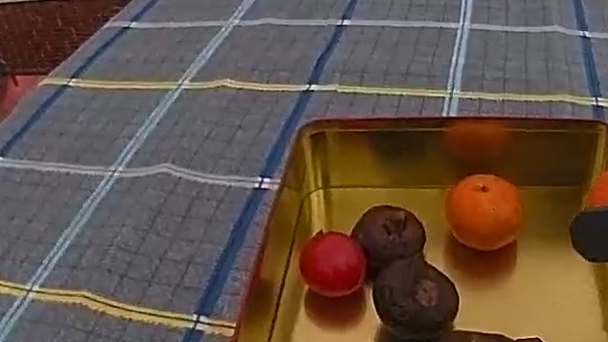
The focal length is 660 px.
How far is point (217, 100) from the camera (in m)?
0.485
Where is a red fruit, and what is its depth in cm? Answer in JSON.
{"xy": [335, 266], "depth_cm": 30.2}
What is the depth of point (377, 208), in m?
0.331
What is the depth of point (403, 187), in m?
0.370
